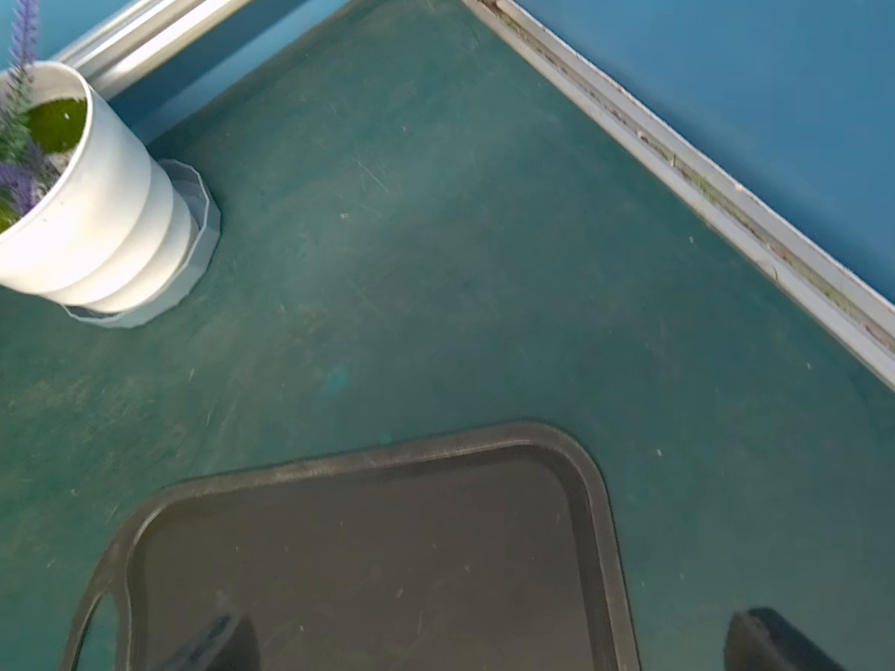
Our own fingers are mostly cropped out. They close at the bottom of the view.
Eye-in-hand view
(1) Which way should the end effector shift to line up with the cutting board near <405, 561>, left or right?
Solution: left
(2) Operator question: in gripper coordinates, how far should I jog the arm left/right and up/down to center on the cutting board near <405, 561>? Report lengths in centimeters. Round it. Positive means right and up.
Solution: (-5, -12)
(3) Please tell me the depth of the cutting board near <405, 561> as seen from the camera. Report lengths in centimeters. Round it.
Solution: 28
